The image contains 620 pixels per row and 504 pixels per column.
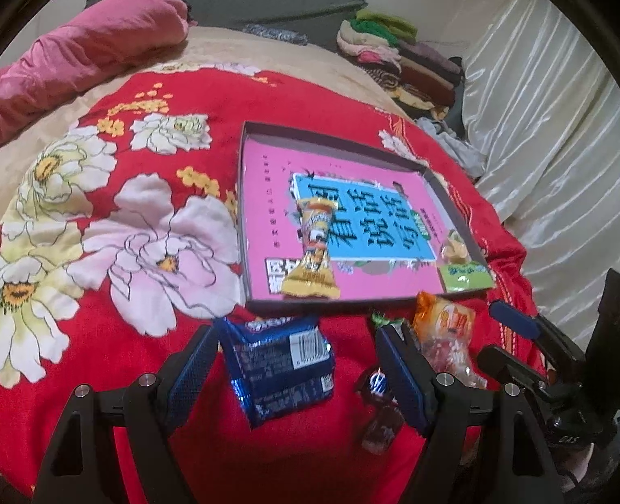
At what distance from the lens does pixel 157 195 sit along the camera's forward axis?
0.181m

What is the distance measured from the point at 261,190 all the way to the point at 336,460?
244mm

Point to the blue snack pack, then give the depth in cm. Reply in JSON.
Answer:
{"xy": [278, 366], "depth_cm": 13.2}

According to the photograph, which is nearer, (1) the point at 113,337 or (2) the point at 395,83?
(1) the point at 113,337

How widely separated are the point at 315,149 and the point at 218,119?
5.53 inches

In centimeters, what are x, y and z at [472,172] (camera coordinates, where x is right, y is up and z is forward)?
(99.8, 49.0, 124.7)

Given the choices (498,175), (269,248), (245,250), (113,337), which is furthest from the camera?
(498,175)

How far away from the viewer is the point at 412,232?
296 mm

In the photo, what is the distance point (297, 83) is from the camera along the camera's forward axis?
1.644 feet

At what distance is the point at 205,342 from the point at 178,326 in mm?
53

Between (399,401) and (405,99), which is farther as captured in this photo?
(405,99)

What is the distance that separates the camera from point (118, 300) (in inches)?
4.75

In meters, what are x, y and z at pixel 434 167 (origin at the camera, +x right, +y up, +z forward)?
(0.271, 0.183, 0.474)

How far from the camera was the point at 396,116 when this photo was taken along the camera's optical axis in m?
0.599

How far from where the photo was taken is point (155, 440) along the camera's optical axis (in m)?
0.042

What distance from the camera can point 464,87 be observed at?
1322 mm

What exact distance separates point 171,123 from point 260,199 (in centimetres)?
15.4

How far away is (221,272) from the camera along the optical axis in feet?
0.604
